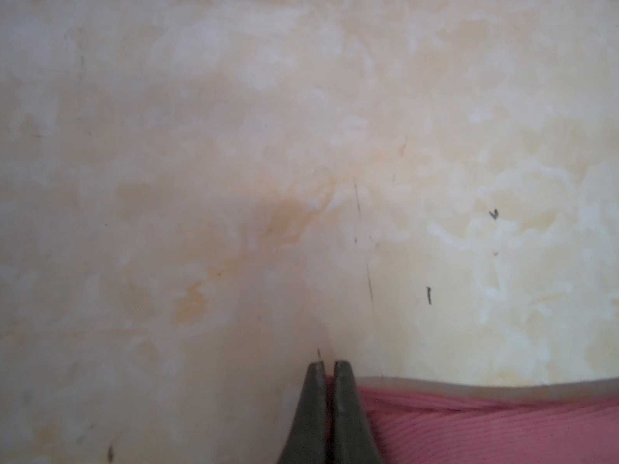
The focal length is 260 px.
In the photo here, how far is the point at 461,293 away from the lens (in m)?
0.104

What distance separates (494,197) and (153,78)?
0.163 metres

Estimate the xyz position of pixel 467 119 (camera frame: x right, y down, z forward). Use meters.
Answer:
(0.076, -0.051, 0.120)

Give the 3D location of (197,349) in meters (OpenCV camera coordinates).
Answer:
(-0.041, 0.041, 0.100)

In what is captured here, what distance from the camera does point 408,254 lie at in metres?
0.107

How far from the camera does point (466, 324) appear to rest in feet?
0.334

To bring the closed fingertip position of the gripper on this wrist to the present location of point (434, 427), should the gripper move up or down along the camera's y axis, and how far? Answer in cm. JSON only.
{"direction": "down", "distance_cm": 1.8}

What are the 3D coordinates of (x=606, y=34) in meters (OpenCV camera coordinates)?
(0.164, -0.102, 0.132)

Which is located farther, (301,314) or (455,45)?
(455,45)

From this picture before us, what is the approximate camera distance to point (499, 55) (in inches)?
5.03

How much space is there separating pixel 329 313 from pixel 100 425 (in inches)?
3.40

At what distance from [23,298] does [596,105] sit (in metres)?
0.266

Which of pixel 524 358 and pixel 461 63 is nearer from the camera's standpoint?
pixel 524 358

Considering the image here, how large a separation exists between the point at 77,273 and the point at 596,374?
20.9 centimetres

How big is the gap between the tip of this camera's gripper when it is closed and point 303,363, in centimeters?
1.0

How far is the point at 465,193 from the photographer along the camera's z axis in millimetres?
113

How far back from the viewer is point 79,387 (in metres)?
0.097

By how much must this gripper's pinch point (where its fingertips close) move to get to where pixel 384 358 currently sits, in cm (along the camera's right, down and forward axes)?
(2.3, -0.4, 0.4)

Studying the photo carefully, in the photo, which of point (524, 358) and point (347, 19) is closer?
point (524, 358)

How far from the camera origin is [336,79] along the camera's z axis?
0.124m

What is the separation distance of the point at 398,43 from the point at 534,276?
12.1cm

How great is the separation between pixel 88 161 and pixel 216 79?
0.205ft

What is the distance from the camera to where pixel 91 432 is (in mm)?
94

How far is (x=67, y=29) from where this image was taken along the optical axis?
0.415 ft

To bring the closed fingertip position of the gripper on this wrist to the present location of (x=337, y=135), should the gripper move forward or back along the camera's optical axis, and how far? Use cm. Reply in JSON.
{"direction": "forward", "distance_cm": 2.2}
